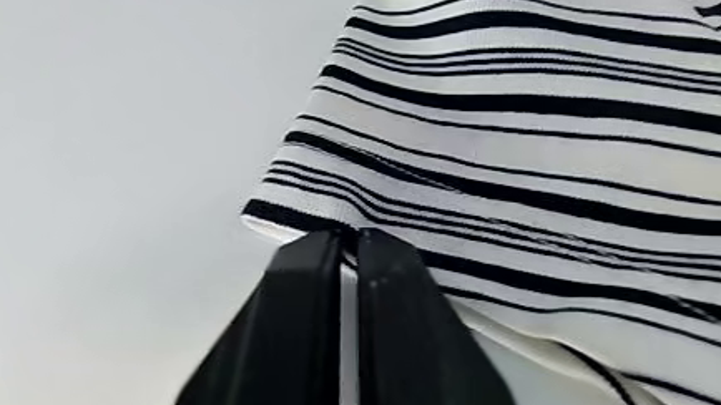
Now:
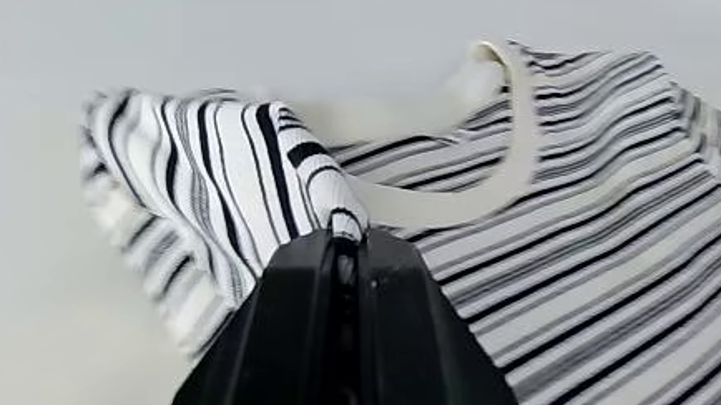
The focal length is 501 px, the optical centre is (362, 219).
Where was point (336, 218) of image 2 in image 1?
moved
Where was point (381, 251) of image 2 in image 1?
on the gripper
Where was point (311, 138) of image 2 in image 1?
moved
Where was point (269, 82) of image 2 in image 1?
out of view
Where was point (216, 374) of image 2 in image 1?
on the gripper
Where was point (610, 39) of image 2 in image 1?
out of view
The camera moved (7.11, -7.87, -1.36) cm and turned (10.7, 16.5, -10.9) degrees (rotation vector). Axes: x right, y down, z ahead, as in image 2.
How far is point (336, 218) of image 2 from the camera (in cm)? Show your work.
Match in image 1: it moved, so can't triangulate
Depth ≈ 10.3 cm
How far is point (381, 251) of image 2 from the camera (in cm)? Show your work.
Match in image 1: it moves with the camera, so can't triangulate
Depth ≈ 8.1 cm
